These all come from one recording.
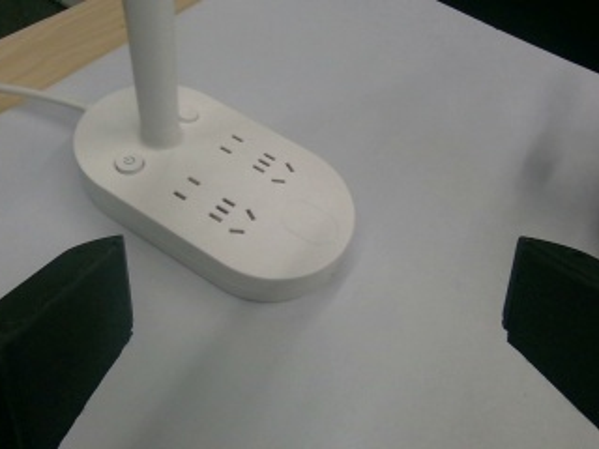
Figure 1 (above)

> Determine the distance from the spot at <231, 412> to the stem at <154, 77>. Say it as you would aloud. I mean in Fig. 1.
seventeen centimetres
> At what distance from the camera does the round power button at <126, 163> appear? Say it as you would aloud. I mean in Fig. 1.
twenty-two centimetres
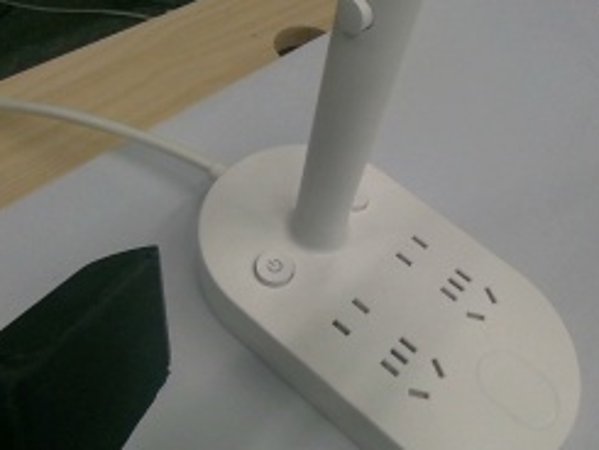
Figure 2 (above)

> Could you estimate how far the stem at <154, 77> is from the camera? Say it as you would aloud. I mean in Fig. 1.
twenty centimetres
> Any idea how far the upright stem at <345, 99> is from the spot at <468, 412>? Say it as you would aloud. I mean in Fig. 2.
twelve centimetres
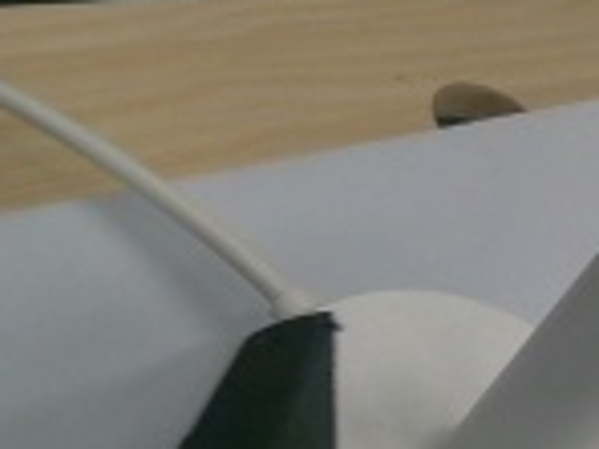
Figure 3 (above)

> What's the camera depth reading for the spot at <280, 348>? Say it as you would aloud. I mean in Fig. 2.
twenty centimetres
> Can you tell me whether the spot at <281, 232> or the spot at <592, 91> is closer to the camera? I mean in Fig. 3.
the spot at <281, 232>
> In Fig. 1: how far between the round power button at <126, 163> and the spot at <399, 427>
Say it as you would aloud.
twenty centimetres
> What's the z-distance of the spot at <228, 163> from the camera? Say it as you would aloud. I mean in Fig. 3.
twenty-eight centimetres
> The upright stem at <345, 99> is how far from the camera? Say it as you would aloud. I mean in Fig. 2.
sixteen centimetres
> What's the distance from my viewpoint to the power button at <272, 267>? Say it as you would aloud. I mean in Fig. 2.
twenty-two centimetres
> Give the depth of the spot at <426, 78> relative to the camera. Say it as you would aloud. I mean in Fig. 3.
thirty-five centimetres
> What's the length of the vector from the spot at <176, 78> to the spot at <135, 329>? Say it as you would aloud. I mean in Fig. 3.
twelve centimetres
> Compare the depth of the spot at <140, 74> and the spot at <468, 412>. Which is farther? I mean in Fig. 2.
the spot at <140, 74>
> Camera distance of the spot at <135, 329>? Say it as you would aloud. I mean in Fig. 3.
twenty-one centimetres
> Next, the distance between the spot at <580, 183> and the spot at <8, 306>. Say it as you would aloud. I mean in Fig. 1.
forty centimetres
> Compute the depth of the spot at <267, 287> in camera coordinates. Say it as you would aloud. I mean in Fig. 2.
twenty-one centimetres
